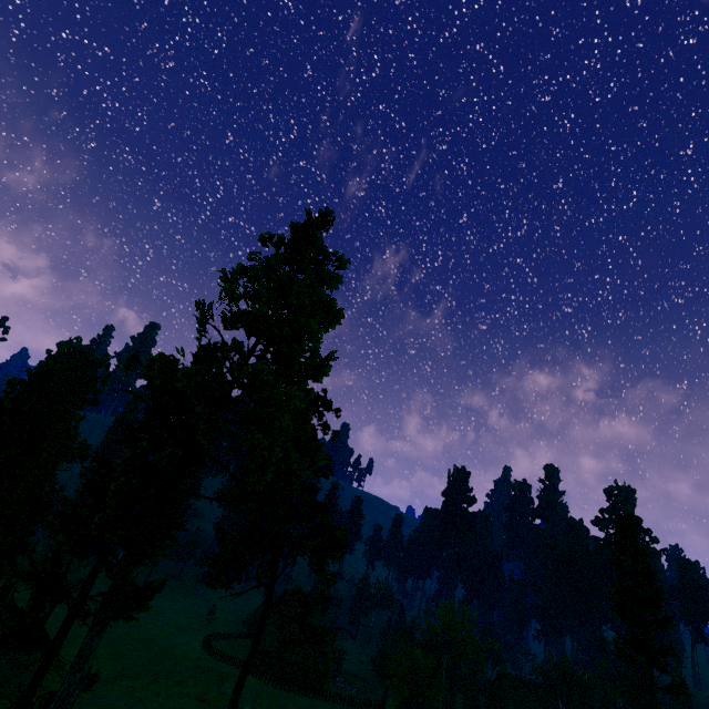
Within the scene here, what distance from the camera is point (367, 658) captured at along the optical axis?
258 feet

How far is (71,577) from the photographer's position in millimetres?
67438

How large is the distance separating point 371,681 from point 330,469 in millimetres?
66604

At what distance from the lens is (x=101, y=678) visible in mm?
41969

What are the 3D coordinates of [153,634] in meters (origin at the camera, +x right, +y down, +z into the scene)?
(-33.41, 46.48, 58.91)

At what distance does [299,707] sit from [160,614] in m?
36.9

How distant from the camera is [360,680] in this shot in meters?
68.8

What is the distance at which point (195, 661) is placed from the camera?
49.5 m

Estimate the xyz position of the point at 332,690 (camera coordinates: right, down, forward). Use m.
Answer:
(-3.70, 57.65, 60.78)

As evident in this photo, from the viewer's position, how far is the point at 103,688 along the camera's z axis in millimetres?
39969

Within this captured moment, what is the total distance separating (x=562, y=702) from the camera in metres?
66.7

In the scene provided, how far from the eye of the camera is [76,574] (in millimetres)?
68562

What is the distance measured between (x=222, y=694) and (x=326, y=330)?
49400 millimetres

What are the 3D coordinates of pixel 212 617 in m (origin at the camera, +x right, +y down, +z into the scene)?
(-30.07, 55.57, 74.88)

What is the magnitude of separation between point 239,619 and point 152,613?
1913 cm

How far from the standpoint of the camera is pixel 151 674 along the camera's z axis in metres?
45.2
